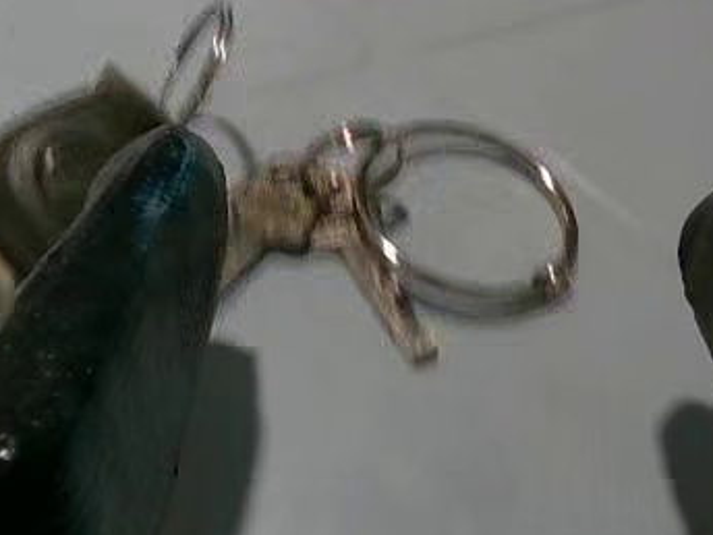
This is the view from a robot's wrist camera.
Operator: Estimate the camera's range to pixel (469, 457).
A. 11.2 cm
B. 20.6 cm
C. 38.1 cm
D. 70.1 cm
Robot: A. 11.2 cm
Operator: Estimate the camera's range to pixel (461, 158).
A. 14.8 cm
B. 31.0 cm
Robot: A. 14.8 cm
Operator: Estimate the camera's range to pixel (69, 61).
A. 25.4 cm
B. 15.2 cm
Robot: B. 15.2 cm
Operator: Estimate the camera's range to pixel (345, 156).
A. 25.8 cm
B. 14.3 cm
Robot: B. 14.3 cm
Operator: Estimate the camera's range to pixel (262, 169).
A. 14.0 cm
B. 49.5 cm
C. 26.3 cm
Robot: A. 14.0 cm
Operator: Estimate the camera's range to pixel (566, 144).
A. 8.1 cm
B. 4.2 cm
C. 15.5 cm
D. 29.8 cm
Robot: C. 15.5 cm
